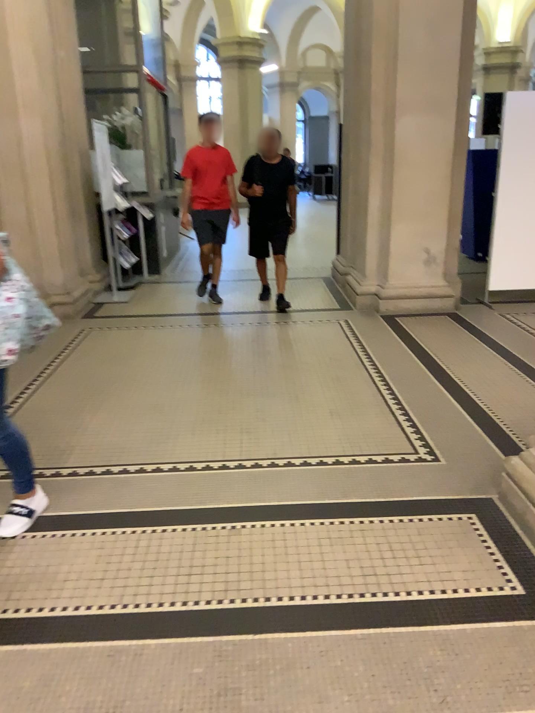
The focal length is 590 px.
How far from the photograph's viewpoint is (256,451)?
3.05m

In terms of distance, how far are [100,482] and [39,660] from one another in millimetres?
1044

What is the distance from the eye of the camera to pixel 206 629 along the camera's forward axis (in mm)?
1874

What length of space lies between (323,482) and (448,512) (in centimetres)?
56

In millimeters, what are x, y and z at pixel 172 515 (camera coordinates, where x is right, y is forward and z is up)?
(-394, 2506, -702)

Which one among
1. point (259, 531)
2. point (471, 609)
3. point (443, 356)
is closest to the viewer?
point (471, 609)

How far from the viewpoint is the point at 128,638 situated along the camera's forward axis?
1.86 m

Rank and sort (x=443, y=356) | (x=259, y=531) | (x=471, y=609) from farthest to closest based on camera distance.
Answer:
(x=443, y=356) → (x=259, y=531) → (x=471, y=609)

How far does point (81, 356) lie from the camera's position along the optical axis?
4586mm

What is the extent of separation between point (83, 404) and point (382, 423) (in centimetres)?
181

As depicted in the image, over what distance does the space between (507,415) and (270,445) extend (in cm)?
136

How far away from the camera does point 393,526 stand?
2.40m

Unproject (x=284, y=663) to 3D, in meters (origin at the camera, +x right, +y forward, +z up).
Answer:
(0.05, 1.76, -0.93)

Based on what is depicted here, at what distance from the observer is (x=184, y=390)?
386cm

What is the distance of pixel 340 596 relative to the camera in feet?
6.63

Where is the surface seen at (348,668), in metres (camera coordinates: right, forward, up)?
(0.24, 1.74, -0.93)

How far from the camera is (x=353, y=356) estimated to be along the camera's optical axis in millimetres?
4406

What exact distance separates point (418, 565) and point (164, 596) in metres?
0.91

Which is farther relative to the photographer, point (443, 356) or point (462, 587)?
point (443, 356)

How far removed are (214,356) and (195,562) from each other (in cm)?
239

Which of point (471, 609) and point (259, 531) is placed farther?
point (259, 531)

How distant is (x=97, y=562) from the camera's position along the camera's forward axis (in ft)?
7.28
